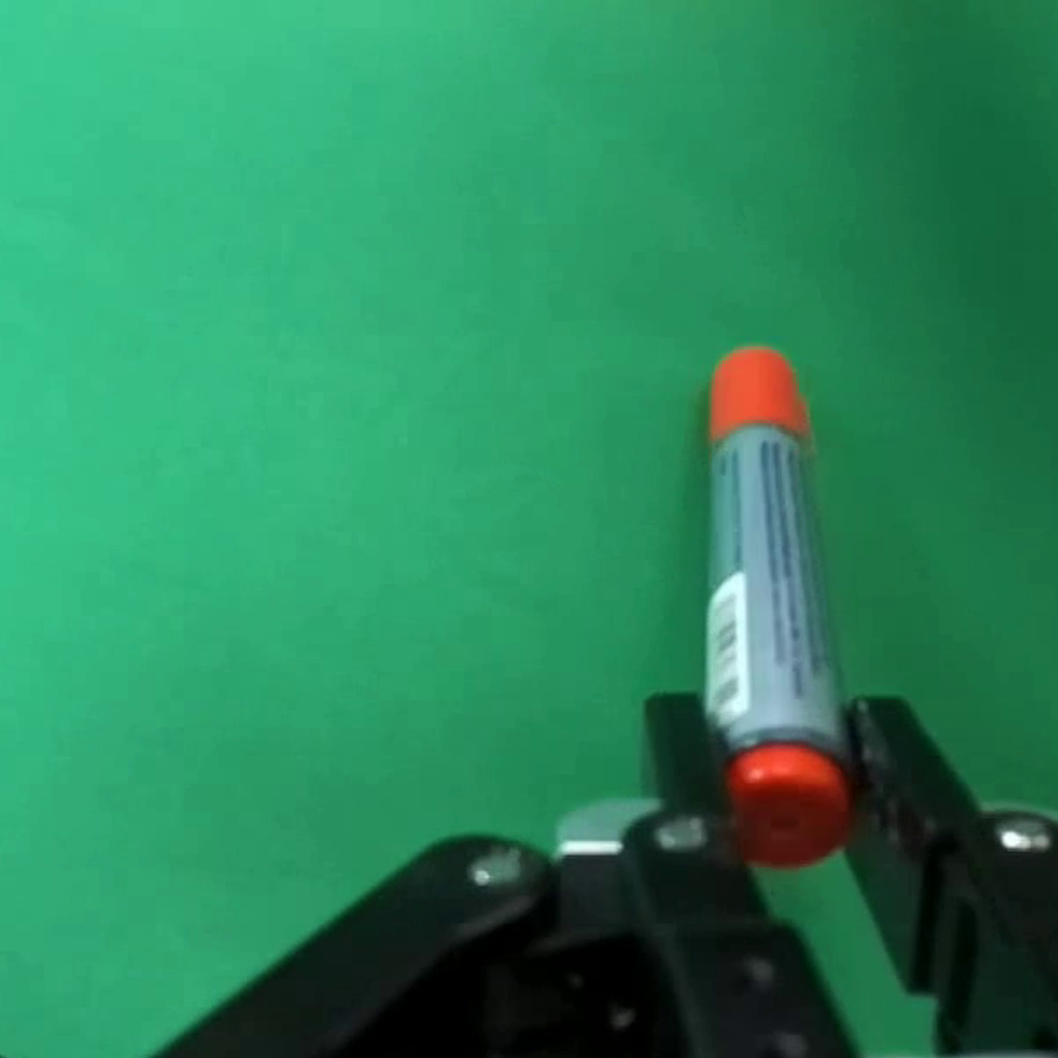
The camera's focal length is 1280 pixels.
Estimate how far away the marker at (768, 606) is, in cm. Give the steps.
Physical size ≈ 1.6 cm
Edge pixels: (708, 614), (823, 600)
Apparent size = √((823 − 708)² + (614 − 600)²) = 116 px
Depth = focal length × physical size ÷ apparent size = 1280 × 1.6 ÷ 116 = 17.7 cm
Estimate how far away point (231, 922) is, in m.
0.220
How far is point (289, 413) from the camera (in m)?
0.247
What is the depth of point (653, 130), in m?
0.273
